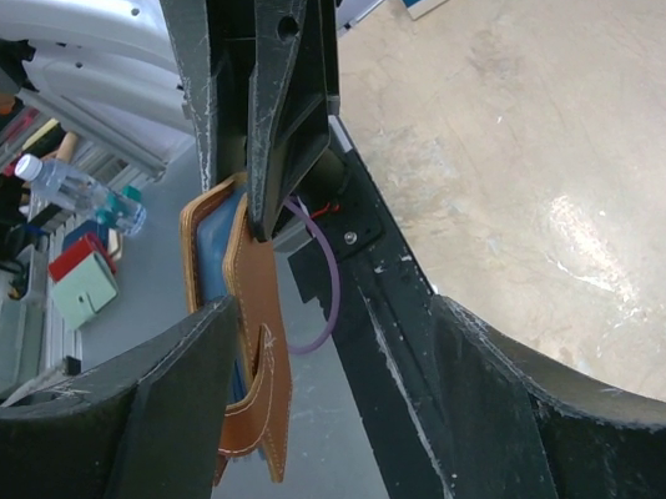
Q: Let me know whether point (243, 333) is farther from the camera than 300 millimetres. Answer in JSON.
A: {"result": false}
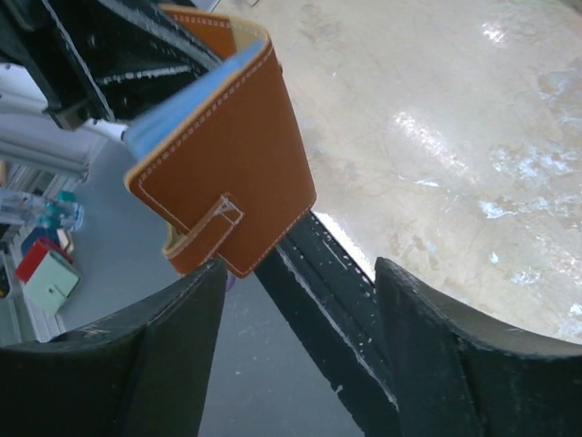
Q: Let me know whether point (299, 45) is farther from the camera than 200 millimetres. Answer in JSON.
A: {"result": true}
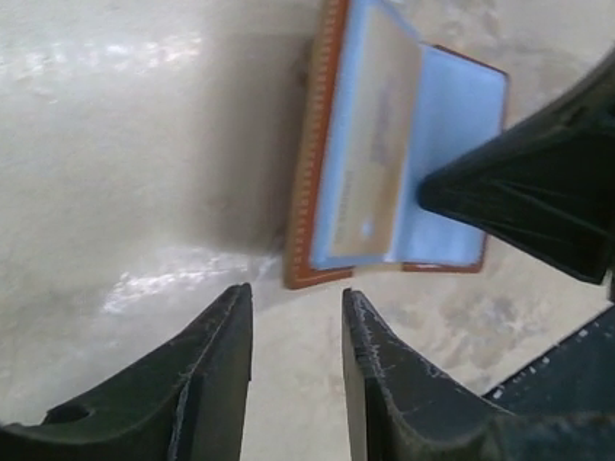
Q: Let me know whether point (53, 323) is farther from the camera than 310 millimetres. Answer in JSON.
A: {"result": false}
